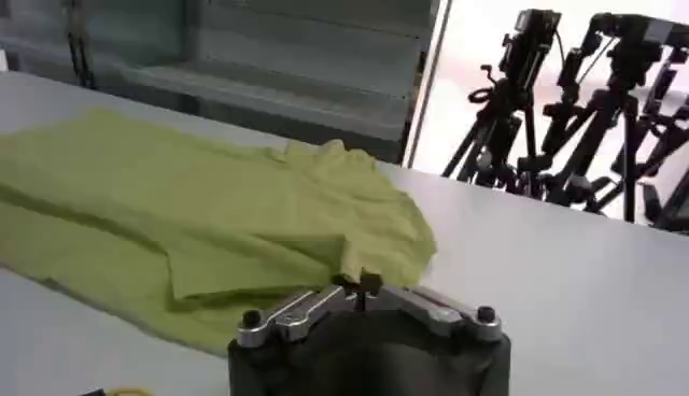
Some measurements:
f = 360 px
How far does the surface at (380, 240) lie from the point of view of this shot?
roughly 13.6 inches
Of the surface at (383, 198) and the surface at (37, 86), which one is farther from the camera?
the surface at (37, 86)
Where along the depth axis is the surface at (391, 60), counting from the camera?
roughly 48.0 inches
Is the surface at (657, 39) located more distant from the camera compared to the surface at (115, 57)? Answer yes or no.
no
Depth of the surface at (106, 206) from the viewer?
roughly 12.7 inches
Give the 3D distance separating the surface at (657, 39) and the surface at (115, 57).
roughly 58.6 inches
